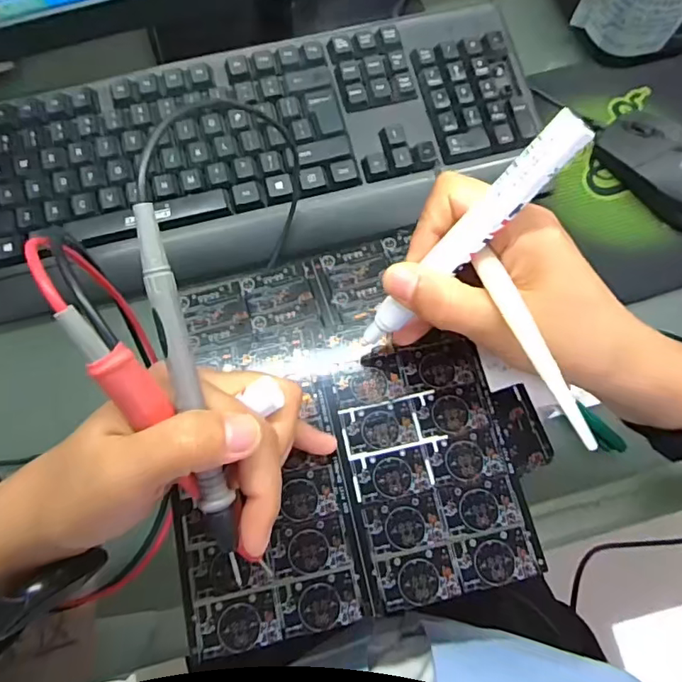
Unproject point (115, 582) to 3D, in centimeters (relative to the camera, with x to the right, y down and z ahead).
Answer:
(-14.0, 15.0, 33.3)

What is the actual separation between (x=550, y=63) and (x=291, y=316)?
377 mm

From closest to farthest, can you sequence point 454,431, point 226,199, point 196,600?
point 196,600
point 454,431
point 226,199

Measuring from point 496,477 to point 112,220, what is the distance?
11.80 inches

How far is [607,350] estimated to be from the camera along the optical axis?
23.1 centimetres

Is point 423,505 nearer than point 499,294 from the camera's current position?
No

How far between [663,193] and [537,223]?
252 millimetres

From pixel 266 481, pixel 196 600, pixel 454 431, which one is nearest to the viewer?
pixel 266 481

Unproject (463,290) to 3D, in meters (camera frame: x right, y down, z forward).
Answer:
(0.051, -0.021, 0.225)

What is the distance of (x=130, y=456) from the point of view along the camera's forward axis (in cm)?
18.0

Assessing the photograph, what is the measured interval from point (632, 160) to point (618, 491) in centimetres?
24.5

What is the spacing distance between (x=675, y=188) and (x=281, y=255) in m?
0.30

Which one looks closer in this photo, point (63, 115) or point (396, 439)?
point (396, 439)

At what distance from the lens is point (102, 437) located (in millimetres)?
191

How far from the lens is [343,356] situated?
0.936 feet

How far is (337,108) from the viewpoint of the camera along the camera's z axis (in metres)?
0.40

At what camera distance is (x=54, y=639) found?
332mm

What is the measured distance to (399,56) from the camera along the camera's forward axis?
406mm

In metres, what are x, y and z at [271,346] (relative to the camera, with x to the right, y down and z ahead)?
(-0.037, 0.003, 0.287)

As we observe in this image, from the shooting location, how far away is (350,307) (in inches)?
11.65

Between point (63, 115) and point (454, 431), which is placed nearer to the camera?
point (454, 431)

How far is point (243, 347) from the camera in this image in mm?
286

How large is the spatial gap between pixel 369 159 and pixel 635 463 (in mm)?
286
